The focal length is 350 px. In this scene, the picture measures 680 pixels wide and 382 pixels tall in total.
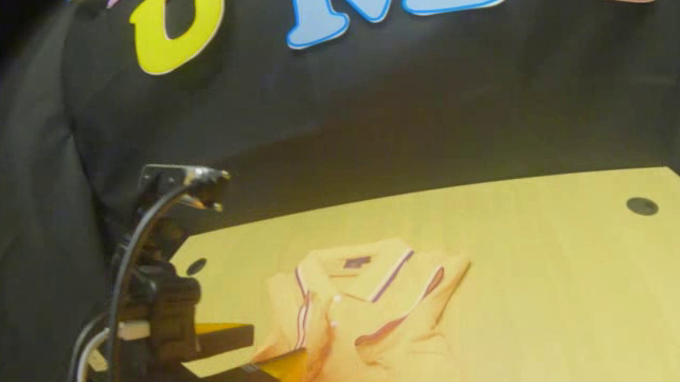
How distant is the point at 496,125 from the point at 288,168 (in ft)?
1.311

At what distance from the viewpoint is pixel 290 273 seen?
0.515 metres

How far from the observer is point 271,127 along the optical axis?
65.0 cm

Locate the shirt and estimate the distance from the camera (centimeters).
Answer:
(360, 315), 39.2 centimeters

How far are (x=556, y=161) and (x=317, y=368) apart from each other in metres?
0.570

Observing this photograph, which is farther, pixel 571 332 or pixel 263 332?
pixel 263 332

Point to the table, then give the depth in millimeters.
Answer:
[629,346], 210 millimeters

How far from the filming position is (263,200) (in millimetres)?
757

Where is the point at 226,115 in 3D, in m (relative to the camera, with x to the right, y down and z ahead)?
(-0.235, -0.178, 0.654)

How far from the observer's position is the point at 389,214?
0.625 metres

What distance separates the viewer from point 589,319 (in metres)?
0.263

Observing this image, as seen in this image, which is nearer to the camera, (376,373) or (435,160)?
(376,373)

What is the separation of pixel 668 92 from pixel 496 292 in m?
0.542

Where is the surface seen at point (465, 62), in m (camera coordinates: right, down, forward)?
(0.179, -0.247, 0.508)

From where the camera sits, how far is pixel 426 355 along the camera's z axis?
29.1 centimetres

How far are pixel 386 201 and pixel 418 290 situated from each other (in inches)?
12.60

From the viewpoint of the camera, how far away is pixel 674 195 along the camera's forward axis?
40.5 cm

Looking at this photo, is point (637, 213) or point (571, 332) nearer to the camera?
point (571, 332)

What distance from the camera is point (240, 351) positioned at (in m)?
0.395
